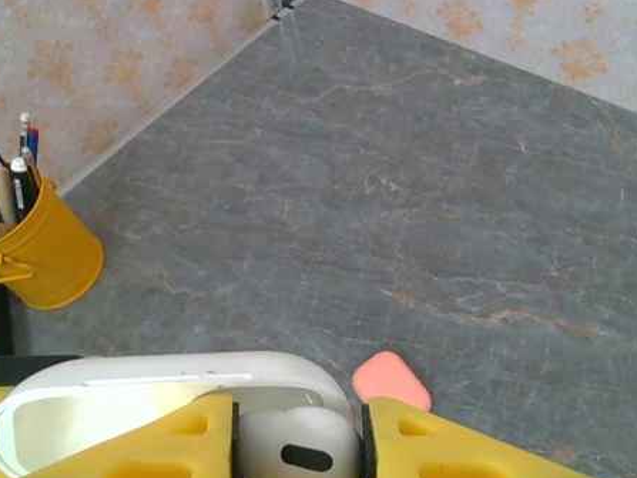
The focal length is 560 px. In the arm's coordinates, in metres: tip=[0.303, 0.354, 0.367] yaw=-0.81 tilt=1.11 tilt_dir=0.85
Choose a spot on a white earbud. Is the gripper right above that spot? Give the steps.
White earbud: pixel (308, 450)
Going straight down, the gripper lands at: (308, 427)
Error right in the image: about 0.001 m
Error up in the image: about -0.005 m
Image right, in the arm's axes = (cos(yaw), sin(yaw)) = (cos(-0.81), sin(-0.81)) = (0.689, -0.724)
Image up, in the arm's axes = (-sin(yaw), cos(yaw)) = (0.724, 0.689)
Move = error right * image right + error up * image up = 0.001 * (0.689, -0.724) + (-0.005) * (0.724, 0.689) = (-0.003, -0.004) m
Goal = tip + move = (0.303, 0.354) + (-0.003, -0.004) = (0.300, 0.350) m
Length of the move = sqrt((-0.003)^2 + (-0.004)^2) = 0.005 m
Lined up (within 0.02 m)? 0.005 < 0.02, so yes
